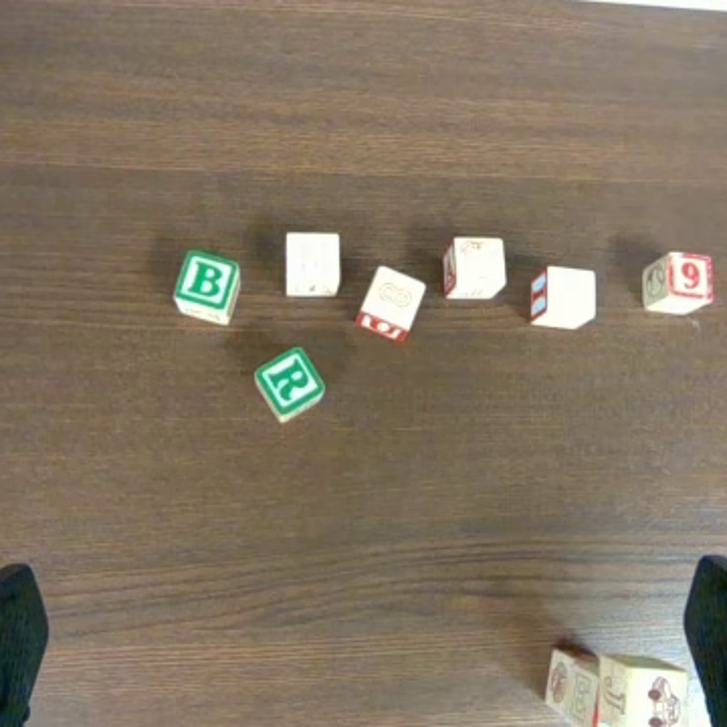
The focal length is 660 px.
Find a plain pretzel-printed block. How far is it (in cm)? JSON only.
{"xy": [681, 273], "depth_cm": 41.5}
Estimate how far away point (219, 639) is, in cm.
35.9
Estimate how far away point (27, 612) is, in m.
0.09
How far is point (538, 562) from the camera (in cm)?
39.3
